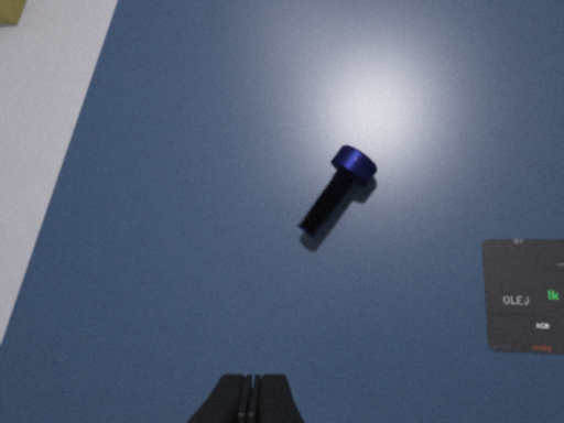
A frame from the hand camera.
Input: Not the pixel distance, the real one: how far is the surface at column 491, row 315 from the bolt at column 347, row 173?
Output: 99 mm
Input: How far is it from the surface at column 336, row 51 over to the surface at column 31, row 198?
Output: 1305 mm
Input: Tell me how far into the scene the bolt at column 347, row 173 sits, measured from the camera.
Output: 226 mm
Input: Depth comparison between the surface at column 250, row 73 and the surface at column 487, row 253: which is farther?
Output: the surface at column 250, row 73
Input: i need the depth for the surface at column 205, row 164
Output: 261 mm
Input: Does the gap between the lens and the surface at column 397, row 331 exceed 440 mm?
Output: no
